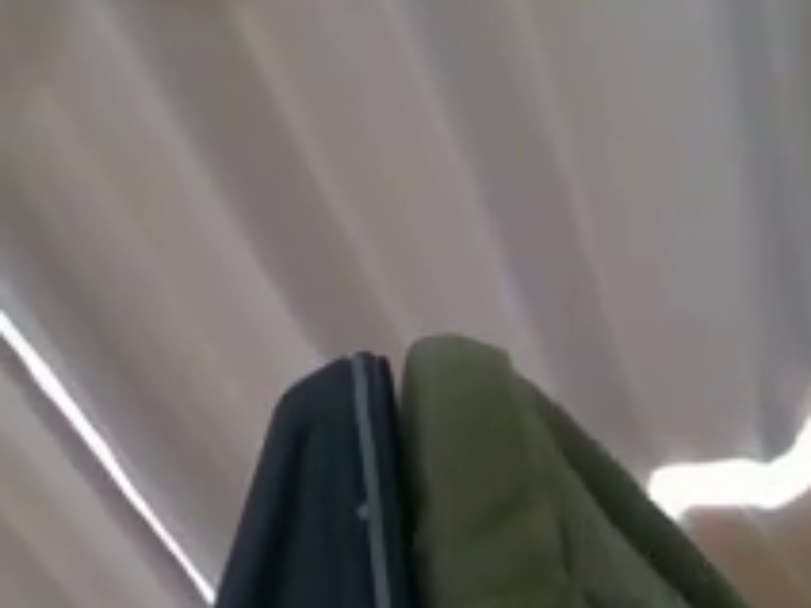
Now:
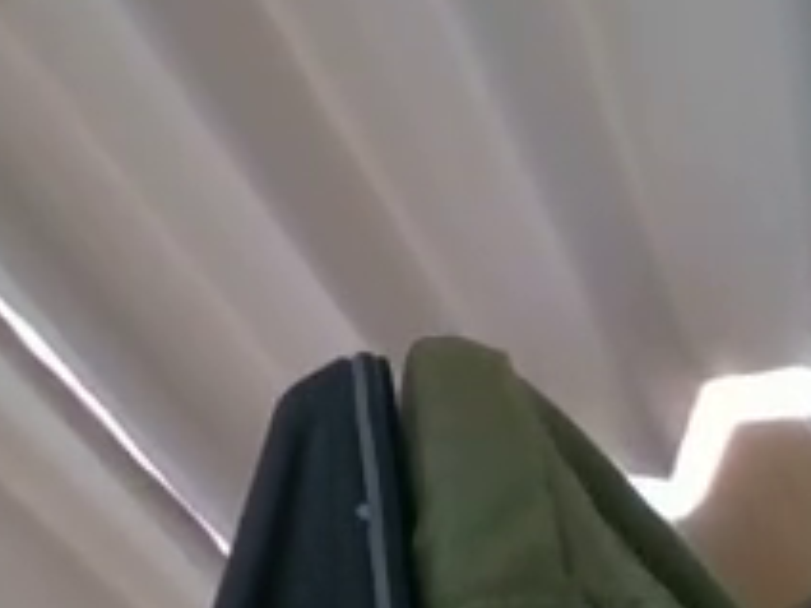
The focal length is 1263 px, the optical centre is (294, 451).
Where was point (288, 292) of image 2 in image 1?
[282, 358]
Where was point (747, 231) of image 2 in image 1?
[700, 335]
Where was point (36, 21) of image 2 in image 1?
[80, 101]
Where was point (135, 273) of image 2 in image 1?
[146, 331]
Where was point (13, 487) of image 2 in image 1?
[14, 521]
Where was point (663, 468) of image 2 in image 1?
hidden
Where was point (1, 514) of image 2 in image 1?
[1, 546]
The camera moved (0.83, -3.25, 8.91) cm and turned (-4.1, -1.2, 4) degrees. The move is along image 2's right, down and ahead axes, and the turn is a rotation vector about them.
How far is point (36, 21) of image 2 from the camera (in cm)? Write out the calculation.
Match in image 1: (80, 101)
Lens distortion: small
Corrected for the turn = (80, 101) rotated by (4.1, 1.2, -4) degrees = (75, 18)
Disparity in x = 75 - 36 = 39 px
Pixels from centre = 75 - 294 = -219 px
Depth = (focal length * move right - pixels from centre * move ahead) / disparity = (1263 * 0.83 - (-219) * 8.91) / 39 = (1048.29 - (-1951.29)) / 39 = 2999.58 / 39 = 76.9 cm
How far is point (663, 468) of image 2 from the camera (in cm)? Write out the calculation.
Match in image 1: hidden, so can't triangulate
Estimated depth: about 120.5 cm
